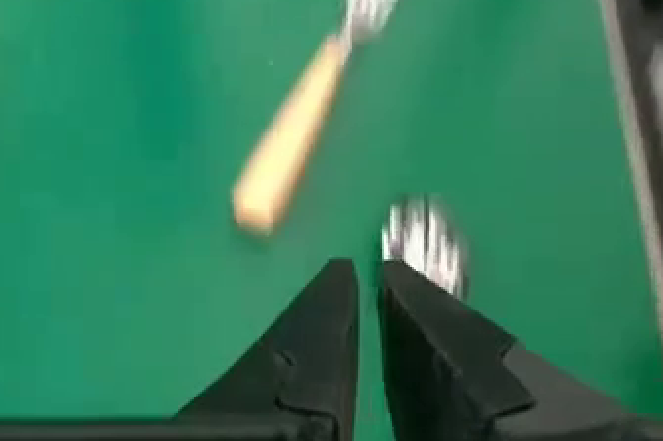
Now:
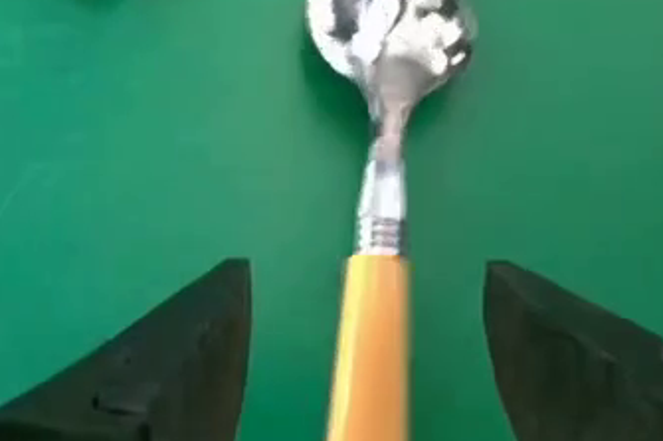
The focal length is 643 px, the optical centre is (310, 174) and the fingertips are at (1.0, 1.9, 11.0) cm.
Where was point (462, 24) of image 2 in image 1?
[459, 249]
